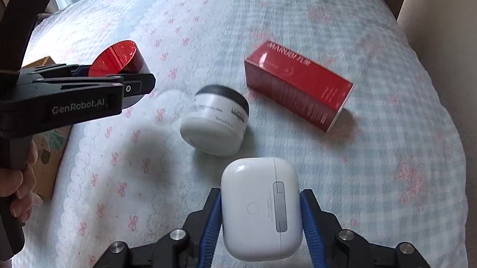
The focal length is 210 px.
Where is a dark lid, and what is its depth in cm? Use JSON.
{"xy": [215, 89], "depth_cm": 16.6}
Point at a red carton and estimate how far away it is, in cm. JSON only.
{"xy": [294, 81], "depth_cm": 18.1}
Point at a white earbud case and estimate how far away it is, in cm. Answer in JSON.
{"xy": [260, 189], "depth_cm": 10.3}
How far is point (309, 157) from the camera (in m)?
0.19
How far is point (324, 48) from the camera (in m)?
0.25
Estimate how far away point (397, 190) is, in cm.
17.0
